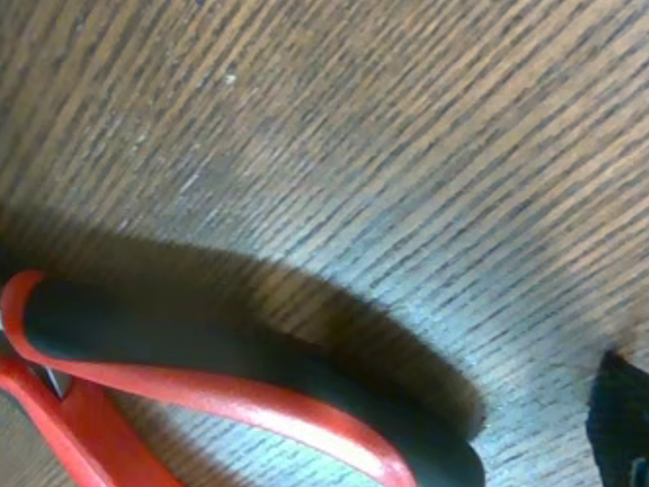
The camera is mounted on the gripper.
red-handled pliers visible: Y
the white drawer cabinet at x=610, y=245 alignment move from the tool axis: Not visible
